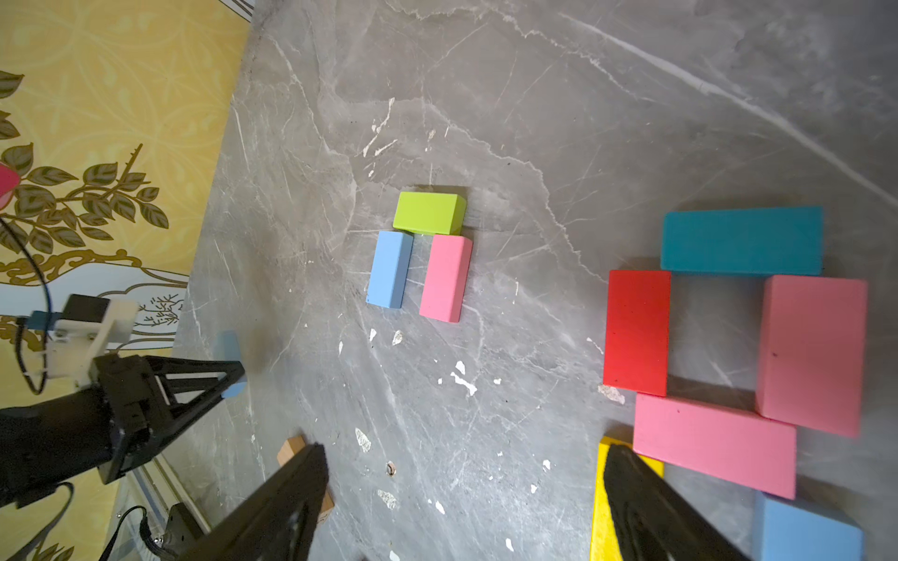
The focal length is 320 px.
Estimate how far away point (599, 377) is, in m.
0.187
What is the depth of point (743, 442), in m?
0.141
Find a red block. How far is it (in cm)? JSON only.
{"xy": [637, 330], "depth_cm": 16.7}
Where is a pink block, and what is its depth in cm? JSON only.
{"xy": [718, 441], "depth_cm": 14.5}
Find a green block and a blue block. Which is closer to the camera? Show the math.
Green block: pixel (428, 213), depth ≈ 24.9 cm
Blue block: pixel (762, 242), depth ≈ 14.6 cm
Depths: 14.6 < 24.9
Closer to the camera: blue block
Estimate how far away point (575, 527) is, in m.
0.183
